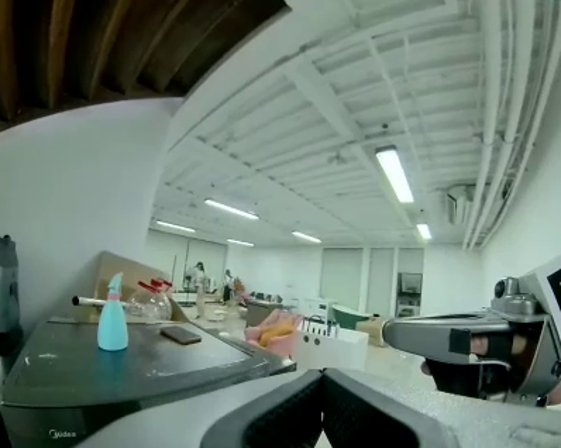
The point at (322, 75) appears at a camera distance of 155 cm.
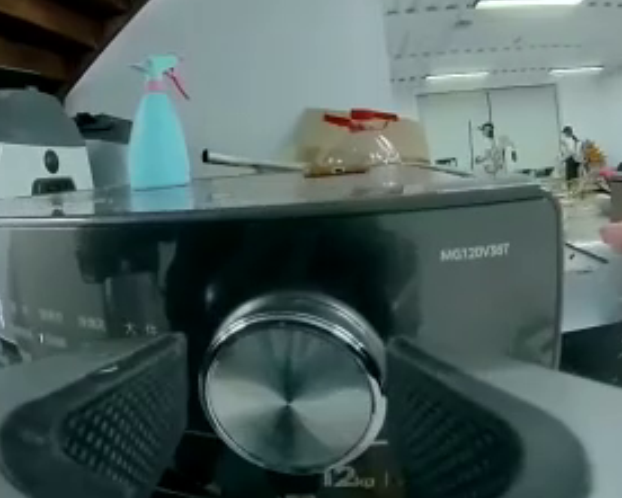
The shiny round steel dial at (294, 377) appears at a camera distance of 10 cm.
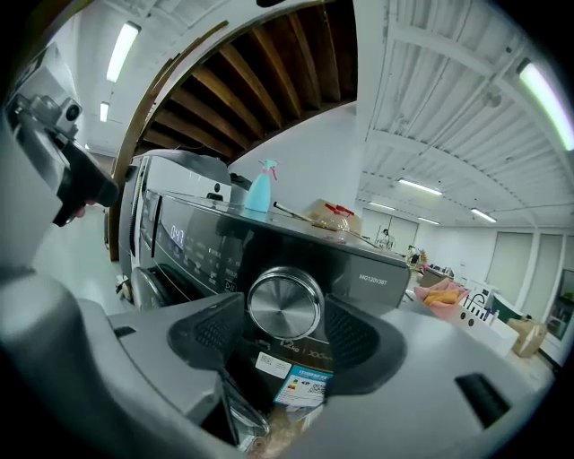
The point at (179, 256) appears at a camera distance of 13 cm.
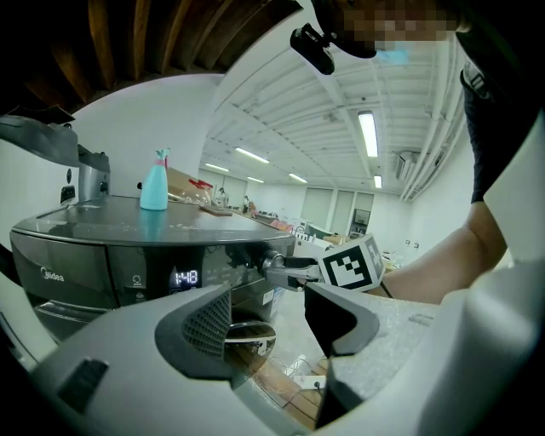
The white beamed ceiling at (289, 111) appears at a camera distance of 196 cm.
